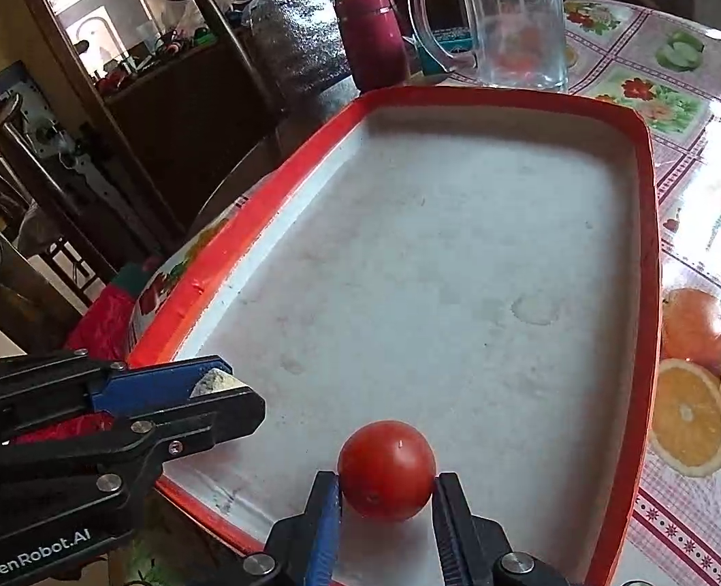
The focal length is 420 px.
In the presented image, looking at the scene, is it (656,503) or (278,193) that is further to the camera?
(278,193)

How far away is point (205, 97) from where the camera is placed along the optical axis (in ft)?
3.248

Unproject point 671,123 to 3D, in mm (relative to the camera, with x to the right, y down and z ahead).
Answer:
(244, -154, 252)

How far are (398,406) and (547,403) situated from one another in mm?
56

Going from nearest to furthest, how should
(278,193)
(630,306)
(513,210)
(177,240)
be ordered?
(630,306), (513,210), (278,193), (177,240)

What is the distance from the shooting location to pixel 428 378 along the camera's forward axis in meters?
0.159

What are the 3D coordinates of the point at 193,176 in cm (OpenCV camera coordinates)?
(-47.9, -35.6, 112.4)

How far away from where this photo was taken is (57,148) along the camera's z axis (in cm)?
86.8

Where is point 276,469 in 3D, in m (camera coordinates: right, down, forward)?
(-0.034, 0.067, 0.150)

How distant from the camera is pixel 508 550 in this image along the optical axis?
0.075m

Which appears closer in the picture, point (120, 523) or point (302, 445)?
point (120, 523)

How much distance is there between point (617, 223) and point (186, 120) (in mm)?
1114

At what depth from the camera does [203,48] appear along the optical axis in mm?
908

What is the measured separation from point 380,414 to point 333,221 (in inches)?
5.18

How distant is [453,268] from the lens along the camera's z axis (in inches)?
7.68

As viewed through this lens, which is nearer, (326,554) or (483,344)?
(326,554)

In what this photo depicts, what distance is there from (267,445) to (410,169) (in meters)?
0.191

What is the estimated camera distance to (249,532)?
134 mm

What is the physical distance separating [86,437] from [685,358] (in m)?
0.218

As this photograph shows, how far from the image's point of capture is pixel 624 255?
0.172 m

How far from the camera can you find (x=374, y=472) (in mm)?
106

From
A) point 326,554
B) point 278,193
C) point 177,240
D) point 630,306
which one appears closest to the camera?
point 326,554

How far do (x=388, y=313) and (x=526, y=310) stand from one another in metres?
0.061
